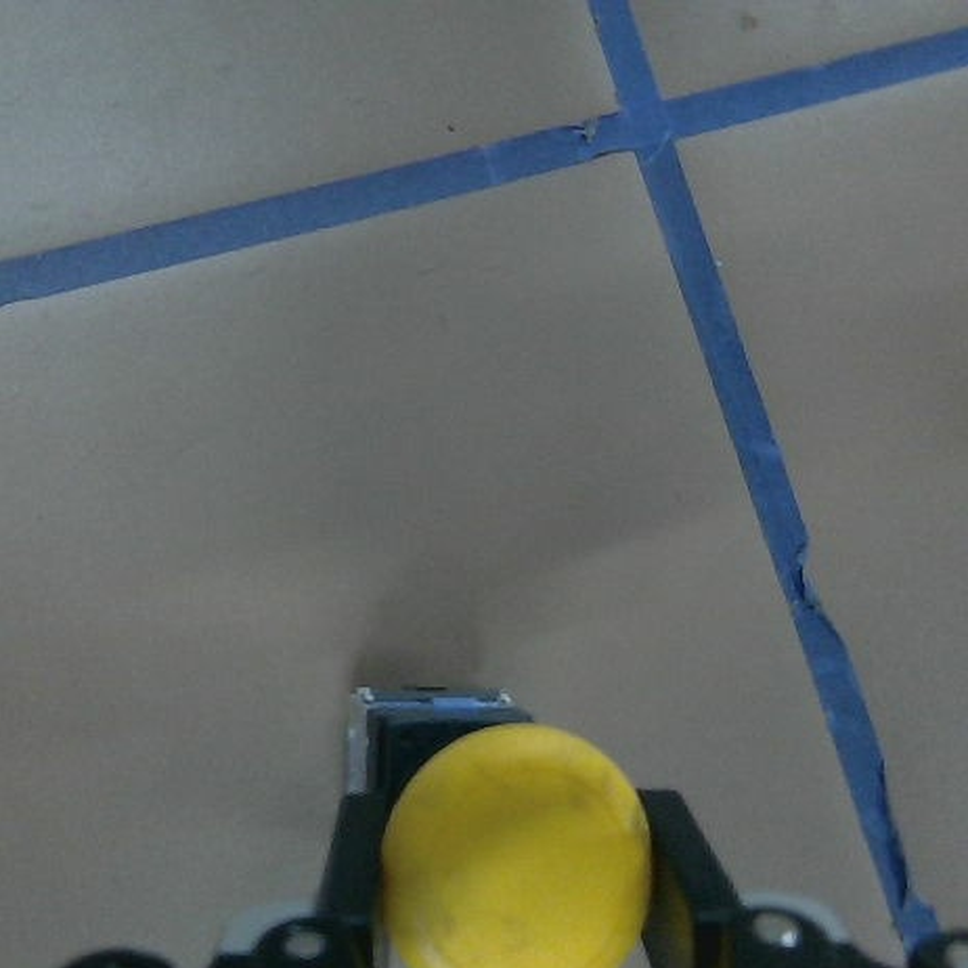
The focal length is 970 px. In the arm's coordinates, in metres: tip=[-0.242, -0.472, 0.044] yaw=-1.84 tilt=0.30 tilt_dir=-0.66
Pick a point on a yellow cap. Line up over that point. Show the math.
Yellow cap: at (512, 889)
Going straight down, the gripper lands at: (509, 853)
Gap right in the image ≈ -0.004 m
Gap up in the image ≈ 0.000 m
Image right, in the arm's axes = (cos(yaw), sin(yaw)) = (cos(-1.84), sin(-1.84)) = (-0.266, -0.964)
Image up, in the arm's axes = (-sin(yaw), cos(yaw)) = (0.964, -0.266)
Move = gap right × image right + gap up × image up = -0.004 × (-0.266, -0.964) + 0.000 × (0.964, -0.266) = (0.001, 0.004) m
Goal = tip + move = (-0.242, -0.472) + (0.001, 0.004) = (-0.241, -0.468) m
Length of the move = √(0.001² + 0.004²) = 0.004 m
Lined up to begin with (within 0.02 m)? 0.004 < 0.02, so yes
